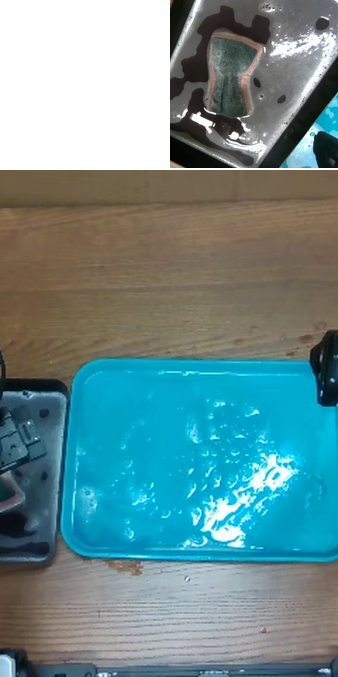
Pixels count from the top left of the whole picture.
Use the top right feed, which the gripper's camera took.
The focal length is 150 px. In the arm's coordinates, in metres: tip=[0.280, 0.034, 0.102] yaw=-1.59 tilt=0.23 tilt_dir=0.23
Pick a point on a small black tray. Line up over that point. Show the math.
Small black tray: at (315, 61)
Spot straight below the gripper: (244, 97)
Gap right in the image: about 0.083 m
Gap up in the image: about 0.042 m
Image right, in the arm's axes = (cos(yaw), sin(yaw)) = (cos(-1.59), sin(-1.59)) = (-0.019, -1.000)
Image up, in the arm's axes = (-sin(yaw), cos(yaw)) = (1.000, -0.019)
Move = gap right * image right + gap up * image up = 0.083 * (-0.019, -1.000) + 0.042 * (1.000, -0.019) = (0.040, -0.084) m
Target = tip + move = (0.280, 0.034) + (0.040, -0.084) = (0.320, -0.050) m
Length of the move = sqrt(0.040^2 + (-0.084)^2) = 0.093 m
Lined up to begin with (within 0.02 m)? 0.093 >= 0.02, so no
